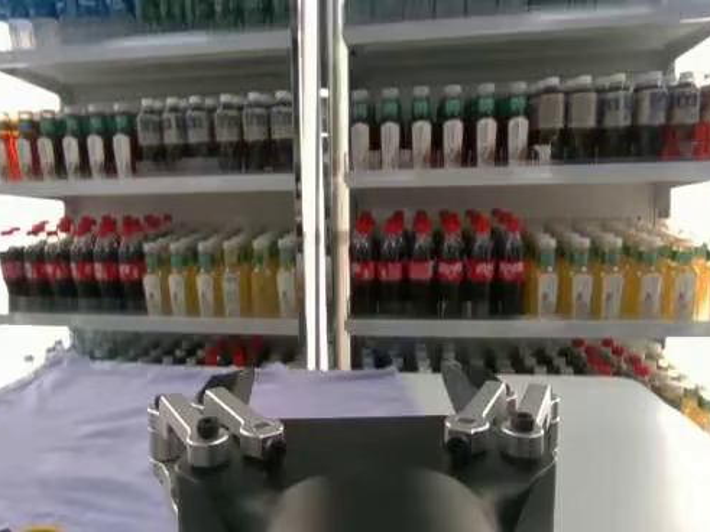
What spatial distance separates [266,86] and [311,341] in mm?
670

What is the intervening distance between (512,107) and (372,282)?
0.518 m

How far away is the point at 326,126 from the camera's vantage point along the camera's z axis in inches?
40.34

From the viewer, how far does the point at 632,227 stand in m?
1.231

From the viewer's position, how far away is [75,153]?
1205 mm

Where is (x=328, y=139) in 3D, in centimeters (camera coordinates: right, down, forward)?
(-5.8, -27.7, 103.7)

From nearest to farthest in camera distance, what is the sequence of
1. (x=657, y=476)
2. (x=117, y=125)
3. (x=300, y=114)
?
(x=657, y=476) → (x=300, y=114) → (x=117, y=125)

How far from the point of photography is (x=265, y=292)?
1201 mm

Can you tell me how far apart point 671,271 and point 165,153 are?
1227 mm

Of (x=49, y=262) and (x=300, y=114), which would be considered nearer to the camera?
(x=300, y=114)

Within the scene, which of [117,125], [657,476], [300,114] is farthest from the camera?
[117,125]

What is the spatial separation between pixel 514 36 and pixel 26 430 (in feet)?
4.004

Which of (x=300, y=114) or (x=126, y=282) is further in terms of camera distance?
(x=126, y=282)

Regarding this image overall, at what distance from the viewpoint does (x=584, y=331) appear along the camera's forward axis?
1087 mm

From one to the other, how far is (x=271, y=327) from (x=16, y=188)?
0.782m

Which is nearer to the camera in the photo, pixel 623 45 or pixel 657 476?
pixel 657 476

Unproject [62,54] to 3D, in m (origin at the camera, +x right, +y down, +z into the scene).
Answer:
(-0.709, -0.513, 1.116)

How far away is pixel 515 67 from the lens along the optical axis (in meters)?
1.328

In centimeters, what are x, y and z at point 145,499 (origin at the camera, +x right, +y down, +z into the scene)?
(-16.4, 18.2, 36.0)

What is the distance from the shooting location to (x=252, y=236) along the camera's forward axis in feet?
4.079

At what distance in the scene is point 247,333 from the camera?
46.29 inches

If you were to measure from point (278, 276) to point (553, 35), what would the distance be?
87.8 centimetres

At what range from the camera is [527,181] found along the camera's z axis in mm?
1095
